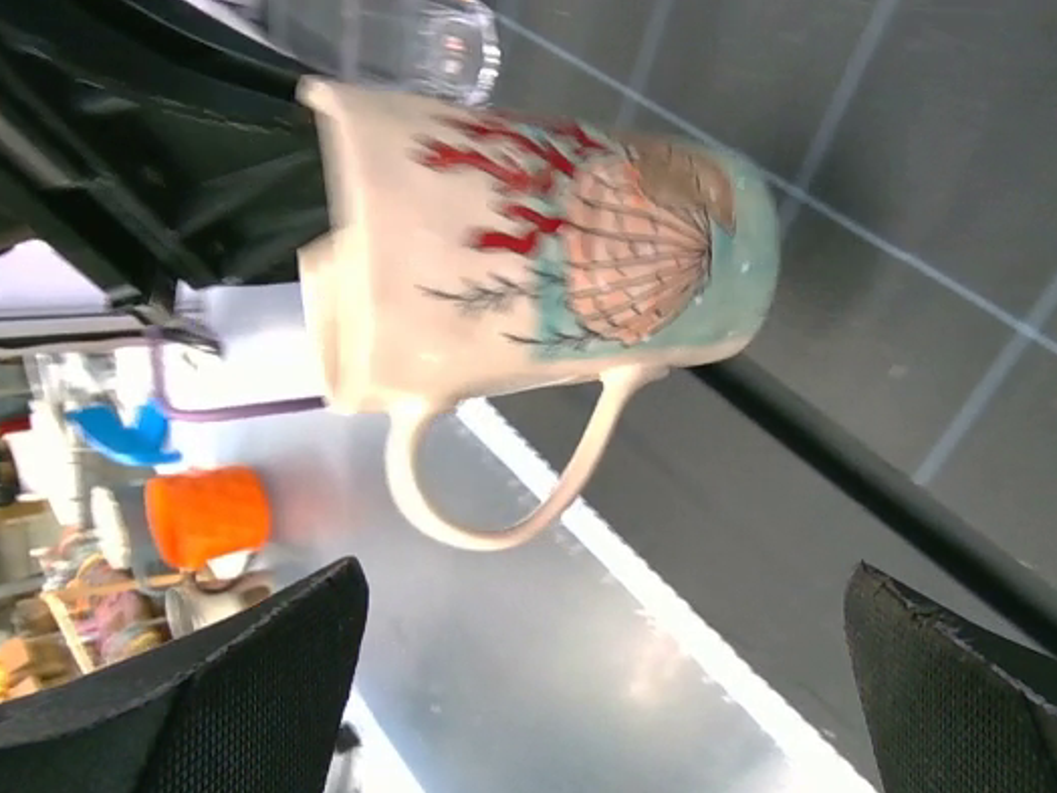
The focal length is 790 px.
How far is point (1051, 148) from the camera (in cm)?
25.7
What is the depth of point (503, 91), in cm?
43.4
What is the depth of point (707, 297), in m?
0.247
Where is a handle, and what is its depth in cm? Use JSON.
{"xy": [410, 416], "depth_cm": 22.4}
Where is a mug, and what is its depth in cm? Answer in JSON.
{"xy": [505, 251], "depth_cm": 20.7}
